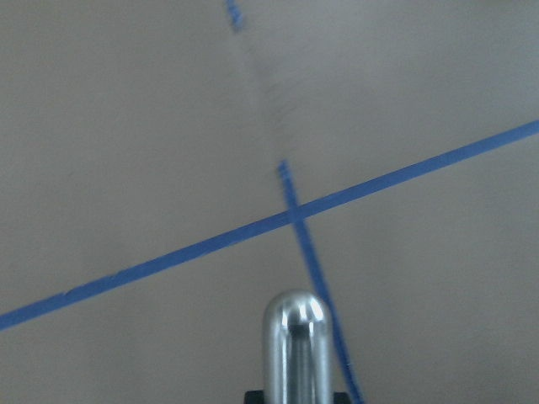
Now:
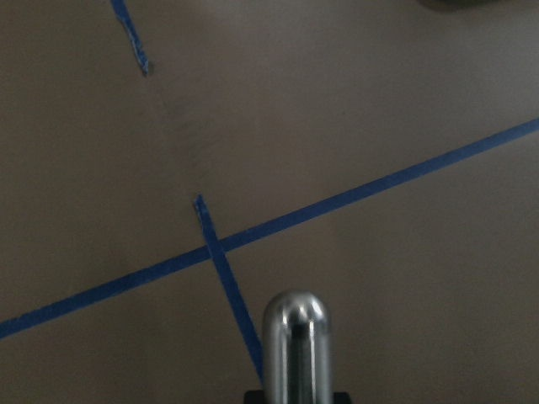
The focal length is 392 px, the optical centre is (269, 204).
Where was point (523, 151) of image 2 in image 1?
[493, 158]
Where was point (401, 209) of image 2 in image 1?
[380, 218]
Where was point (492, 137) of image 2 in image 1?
[464, 146]
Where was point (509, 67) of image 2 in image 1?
[480, 78]
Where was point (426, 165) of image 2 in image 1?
[402, 176]
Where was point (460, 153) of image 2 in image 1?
[434, 163]
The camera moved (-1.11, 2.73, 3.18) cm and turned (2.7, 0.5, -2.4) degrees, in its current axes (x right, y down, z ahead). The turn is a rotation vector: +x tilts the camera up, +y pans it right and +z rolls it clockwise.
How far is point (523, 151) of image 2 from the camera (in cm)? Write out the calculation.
Match in image 1: (493, 158)
Lens distortion: small
Without the rotation = (493, 158) rotated by (-2.7, -0.5, 2.4) degrees = (489, 186)
Parallax in y = 186 - 151 = 35 px
Pixels from centre = 186 - 204 = -18 px
Depth = (focal length * move down - pixels from centre * move ahead) / parallax = (392 * 2.73 - (-18) * 3.18) / 35 = (1070.16 - (-57.24)) / 35 = 1127.4 / 35 = 32.2 cm
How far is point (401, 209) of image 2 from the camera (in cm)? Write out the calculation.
Match in image 1: (380, 218)
Lens distortion: small
Without the rotation = (380, 218) rotated by (-2.7, -0.5, 2.4) degrees = (376, 241)
Parallax in y = 241 - 209 = 32 px
Pixels from centre = 241 - 204 = 37 px
Depth = (focal length * move down - pixels from centre * move ahead) / parallax = (392 * 2.73 - 37 * 3.18) / 32 = (1070.16 - 117.66) / 32 = 952.5 / 32 = 29.8 cm
